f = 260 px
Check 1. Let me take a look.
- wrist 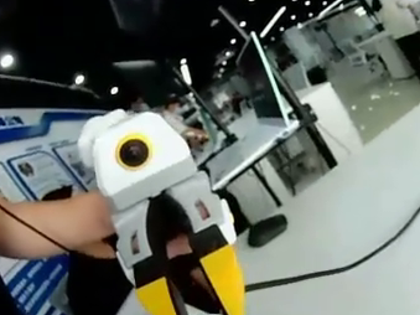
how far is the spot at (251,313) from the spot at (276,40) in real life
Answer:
About 5.38 m
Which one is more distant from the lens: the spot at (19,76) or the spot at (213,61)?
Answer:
The spot at (213,61)
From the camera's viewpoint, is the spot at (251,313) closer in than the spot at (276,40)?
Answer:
Yes
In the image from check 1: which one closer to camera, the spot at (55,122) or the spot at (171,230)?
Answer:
The spot at (171,230)
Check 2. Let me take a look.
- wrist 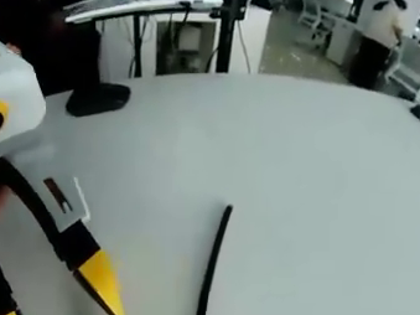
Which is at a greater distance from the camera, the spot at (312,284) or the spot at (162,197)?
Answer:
The spot at (162,197)
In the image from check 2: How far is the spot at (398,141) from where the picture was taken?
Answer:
About 0.43 m
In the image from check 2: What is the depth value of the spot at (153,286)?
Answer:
About 0.18 m
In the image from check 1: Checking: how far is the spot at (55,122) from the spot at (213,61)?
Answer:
About 3.47 m
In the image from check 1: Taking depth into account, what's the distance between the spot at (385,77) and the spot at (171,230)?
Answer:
About 4.53 m
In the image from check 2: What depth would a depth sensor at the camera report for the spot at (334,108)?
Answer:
About 0.47 m
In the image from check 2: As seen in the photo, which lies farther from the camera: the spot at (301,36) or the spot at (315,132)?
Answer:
The spot at (301,36)
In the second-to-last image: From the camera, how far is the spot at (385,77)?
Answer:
About 3.42 m
